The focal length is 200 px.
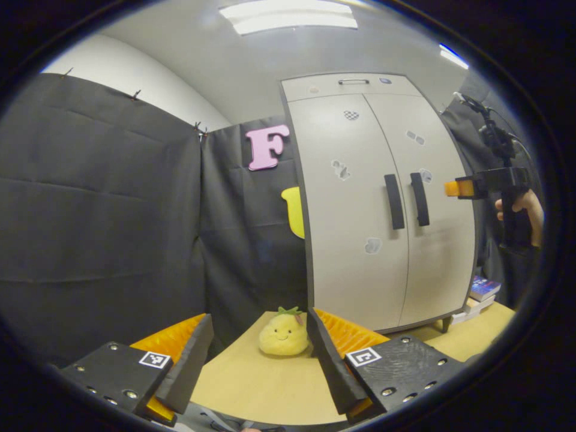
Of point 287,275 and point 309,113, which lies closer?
point 309,113

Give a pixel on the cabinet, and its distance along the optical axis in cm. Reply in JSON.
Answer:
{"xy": [353, 240], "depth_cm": 47.5}

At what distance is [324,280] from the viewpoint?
19.13 inches

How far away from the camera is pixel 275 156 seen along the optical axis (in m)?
1.16

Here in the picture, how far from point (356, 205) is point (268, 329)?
1.841 feet

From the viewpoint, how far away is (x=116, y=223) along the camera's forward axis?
0.56m

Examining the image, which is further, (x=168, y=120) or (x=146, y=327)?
(x=168, y=120)

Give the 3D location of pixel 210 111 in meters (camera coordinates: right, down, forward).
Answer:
(-1.040, -1.715, 2.209)

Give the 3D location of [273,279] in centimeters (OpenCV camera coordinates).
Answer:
(-7.5, 42.6, 108.0)

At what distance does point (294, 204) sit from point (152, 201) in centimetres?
76.1

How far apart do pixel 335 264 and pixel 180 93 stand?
8.036ft

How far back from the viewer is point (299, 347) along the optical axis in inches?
20.62

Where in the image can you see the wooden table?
[251,390]

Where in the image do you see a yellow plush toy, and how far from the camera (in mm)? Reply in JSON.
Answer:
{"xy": [284, 332], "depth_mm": 553}

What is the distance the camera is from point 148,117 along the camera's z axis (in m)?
0.74

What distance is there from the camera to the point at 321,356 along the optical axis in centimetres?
8.8

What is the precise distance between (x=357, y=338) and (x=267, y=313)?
1.11 metres

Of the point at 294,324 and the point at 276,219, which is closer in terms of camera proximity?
the point at 294,324

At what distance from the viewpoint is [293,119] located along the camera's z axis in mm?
538

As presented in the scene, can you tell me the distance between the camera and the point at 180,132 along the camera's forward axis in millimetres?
1028
